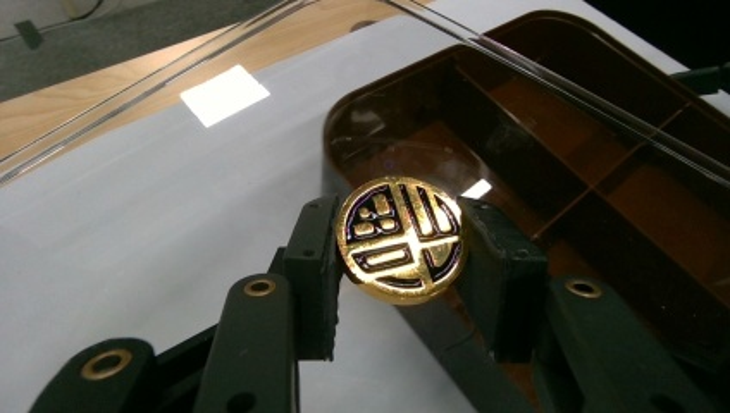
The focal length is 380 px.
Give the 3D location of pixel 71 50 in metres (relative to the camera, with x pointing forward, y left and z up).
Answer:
(1.285, 1.019, 0.542)

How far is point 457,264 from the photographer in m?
0.090

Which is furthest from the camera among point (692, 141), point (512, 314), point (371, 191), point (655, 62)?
point (655, 62)

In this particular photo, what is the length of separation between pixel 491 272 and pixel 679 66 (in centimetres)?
46.6

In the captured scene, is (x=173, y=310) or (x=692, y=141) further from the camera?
(x=692, y=141)

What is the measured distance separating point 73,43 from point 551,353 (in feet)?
5.683

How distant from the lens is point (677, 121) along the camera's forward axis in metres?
0.277

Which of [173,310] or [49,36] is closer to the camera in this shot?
[173,310]

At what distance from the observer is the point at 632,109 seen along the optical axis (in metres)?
0.296

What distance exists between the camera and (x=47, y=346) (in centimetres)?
19.4

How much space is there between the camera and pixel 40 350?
0.633 feet

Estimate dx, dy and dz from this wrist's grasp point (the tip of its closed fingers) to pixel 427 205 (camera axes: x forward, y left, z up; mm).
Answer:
(-15, -7, 8)

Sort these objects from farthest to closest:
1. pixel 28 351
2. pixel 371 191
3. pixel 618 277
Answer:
pixel 618 277 → pixel 28 351 → pixel 371 191

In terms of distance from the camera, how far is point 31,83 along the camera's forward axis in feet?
3.934

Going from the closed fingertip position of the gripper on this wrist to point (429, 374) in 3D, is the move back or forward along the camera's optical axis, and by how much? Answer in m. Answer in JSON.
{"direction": "forward", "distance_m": 0.095}

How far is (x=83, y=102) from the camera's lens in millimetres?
303

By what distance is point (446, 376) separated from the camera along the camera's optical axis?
8.24 inches

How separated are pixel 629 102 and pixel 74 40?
1678 millimetres

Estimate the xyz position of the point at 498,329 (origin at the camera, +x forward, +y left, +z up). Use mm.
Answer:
(77, -28, -25)

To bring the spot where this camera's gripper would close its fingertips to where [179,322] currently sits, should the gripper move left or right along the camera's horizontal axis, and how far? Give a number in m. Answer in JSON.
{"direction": "left", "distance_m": 0.113}

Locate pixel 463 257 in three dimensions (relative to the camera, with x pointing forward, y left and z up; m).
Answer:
(0.091, -0.024, -0.012)

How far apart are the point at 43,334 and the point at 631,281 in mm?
342

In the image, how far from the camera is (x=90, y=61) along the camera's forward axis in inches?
50.07

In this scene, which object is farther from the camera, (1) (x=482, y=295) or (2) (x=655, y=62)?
(2) (x=655, y=62)

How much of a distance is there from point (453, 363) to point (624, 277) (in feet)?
0.434

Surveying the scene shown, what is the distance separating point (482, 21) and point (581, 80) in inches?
4.95

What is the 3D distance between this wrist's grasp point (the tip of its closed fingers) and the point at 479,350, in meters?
0.084
